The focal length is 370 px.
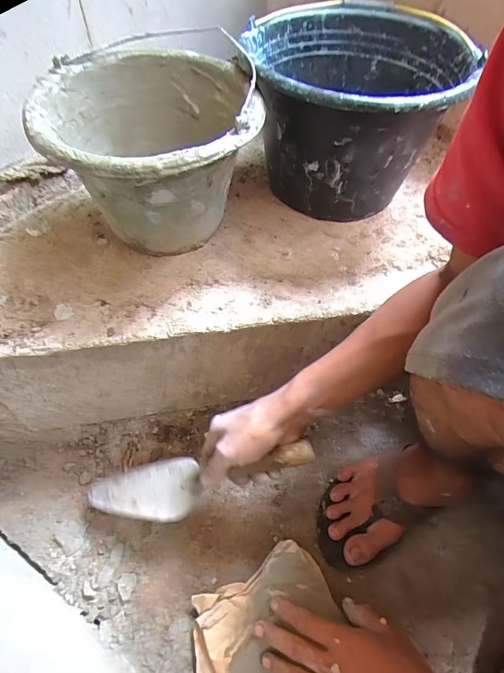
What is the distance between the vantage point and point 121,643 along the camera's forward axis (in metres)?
0.440

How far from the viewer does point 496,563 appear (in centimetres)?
51.6

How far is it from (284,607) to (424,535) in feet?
0.771

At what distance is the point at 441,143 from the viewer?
0.651 metres

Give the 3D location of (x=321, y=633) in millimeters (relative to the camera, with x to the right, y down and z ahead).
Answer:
(70, 297, 372)

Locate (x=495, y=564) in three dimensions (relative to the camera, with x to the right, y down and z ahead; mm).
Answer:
(338, 316, 515)

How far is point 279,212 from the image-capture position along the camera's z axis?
1.857ft

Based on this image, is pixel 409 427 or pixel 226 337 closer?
pixel 226 337

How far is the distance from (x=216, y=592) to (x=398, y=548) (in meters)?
0.251

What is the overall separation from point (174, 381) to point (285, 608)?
0.299 metres

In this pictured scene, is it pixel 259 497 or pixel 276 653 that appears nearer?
pixel 276 653

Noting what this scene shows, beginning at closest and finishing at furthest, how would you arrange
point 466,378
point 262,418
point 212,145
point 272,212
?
point 466,378, point 212,145, point 262,418, point 272,212

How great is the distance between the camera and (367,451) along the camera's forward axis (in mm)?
593

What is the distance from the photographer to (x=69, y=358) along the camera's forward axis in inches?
16.93

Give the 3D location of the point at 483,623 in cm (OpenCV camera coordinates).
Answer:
(29.5, 36.6, 47.5)

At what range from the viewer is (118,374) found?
0.476 m

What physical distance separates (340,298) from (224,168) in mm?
209

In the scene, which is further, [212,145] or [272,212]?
[272,212]

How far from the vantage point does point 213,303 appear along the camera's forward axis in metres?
0.461

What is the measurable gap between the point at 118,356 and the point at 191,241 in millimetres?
175

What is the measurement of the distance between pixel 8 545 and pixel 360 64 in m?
0.860

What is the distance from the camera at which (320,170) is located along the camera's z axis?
1.580ft

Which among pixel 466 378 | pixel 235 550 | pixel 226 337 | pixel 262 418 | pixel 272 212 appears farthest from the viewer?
pixel 272 212
